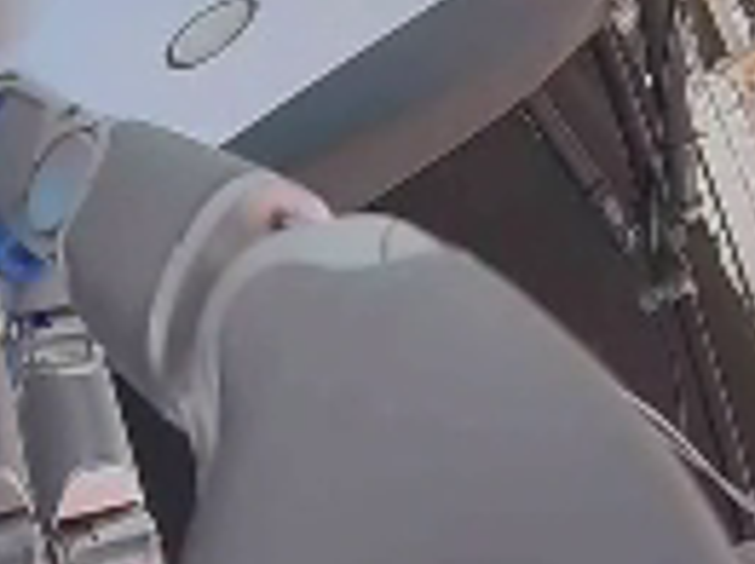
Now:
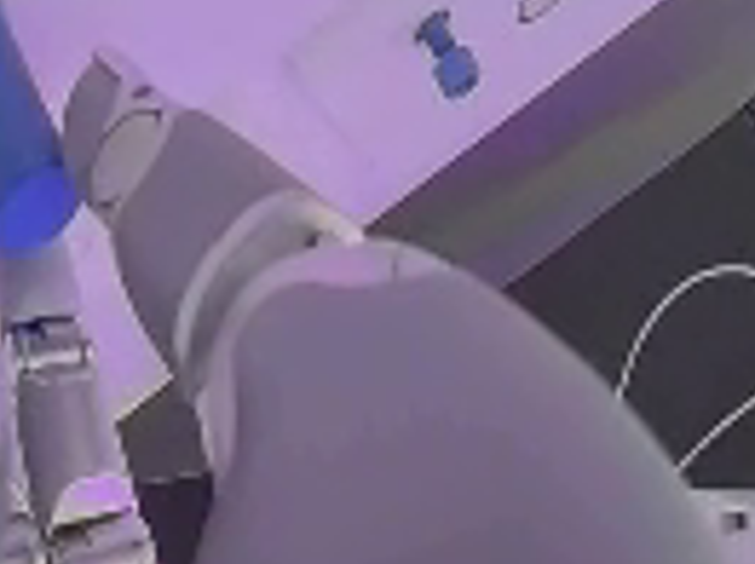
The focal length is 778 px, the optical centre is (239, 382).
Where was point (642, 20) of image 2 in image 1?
[390, 36]
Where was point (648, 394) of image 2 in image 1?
hidden
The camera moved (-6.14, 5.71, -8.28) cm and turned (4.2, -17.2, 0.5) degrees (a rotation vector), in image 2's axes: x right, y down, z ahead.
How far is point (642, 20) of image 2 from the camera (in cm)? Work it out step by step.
Match in image 1: (390, 36)
Lens distortion: too large to triangulate
Estimated depth ≈ 32.1 cm
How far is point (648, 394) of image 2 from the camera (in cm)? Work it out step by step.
Match in image 1: hidden, so can't triangulate
Estimated depth ≈ 67.2 cm
